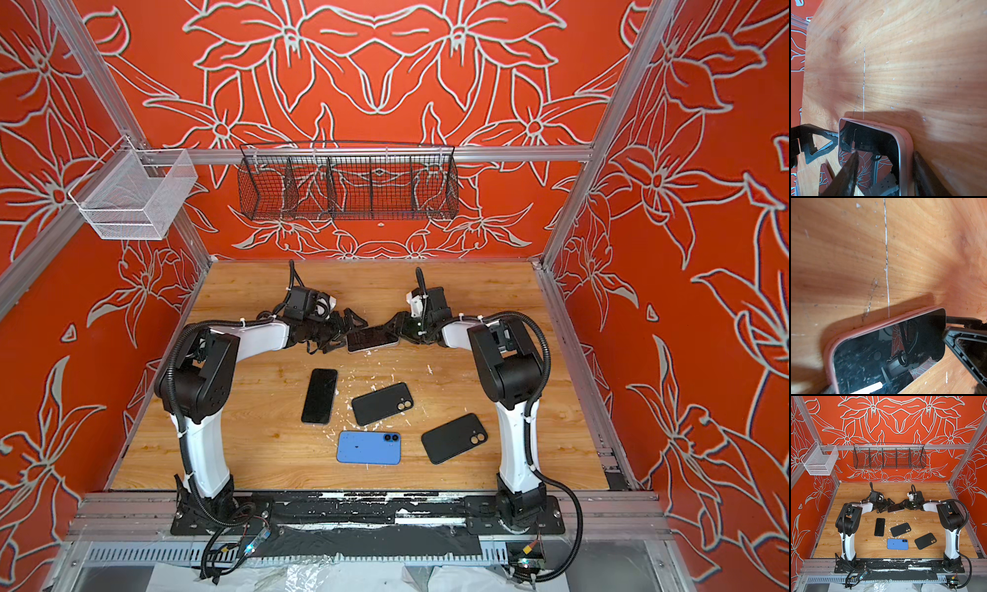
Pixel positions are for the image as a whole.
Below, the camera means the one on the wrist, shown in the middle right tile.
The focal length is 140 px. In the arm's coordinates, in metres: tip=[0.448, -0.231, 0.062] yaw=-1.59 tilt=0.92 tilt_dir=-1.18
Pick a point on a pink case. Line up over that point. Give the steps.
Pink case: pixel (831, 357)
Where the gripper would land: (871, 374)
Offset right in the image ≈ -0.028 m
Offset up in the image ≈ 0.023 m
Image right, in the arm's axes = (cos(yaw), sin(yaw)) = (cos(-1.59), sin(-1.59)) = (-0.019, -1.000)
Image up, in the arm's axes = (-sin(yaw), cos(yaw)) = (1.000, -0.019)
Move = offset right × image right + offset up × image up = -0.028 × (-0.019, -1.000) + 0.023 × (1.000, -0.019) = (0.024, 0.028) m
New position = tip + move = (0.448, -0.231) + (0.024, 0.028) = (0.472, -0.203) m
Length of the move = √(0.024² + 0.028²) = 0.037 m
Already lined up (within 0.02 m)? 0.037 ≥ 0.02, so no
